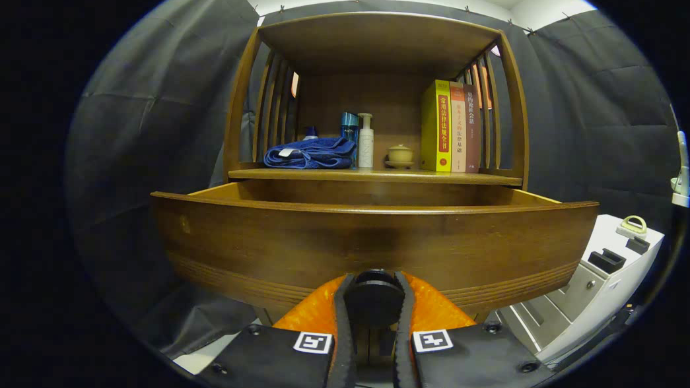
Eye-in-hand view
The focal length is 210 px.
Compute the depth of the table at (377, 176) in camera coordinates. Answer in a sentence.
Relative to the camera, the table at (377, 176) sits at a depth of 13.4 in.

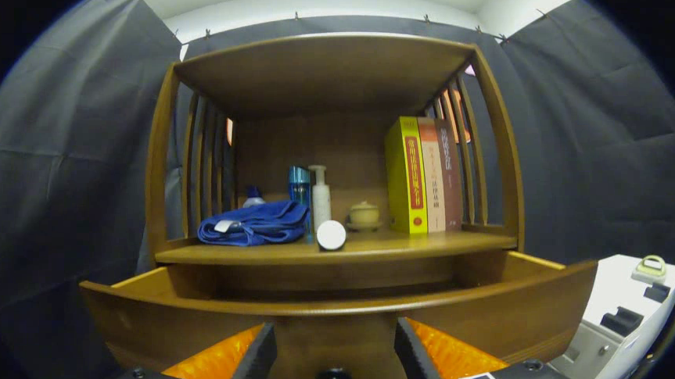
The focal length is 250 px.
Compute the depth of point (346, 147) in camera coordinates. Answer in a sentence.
Relative to the camera, point (346, 147) sits at a depth of 26.4 in.

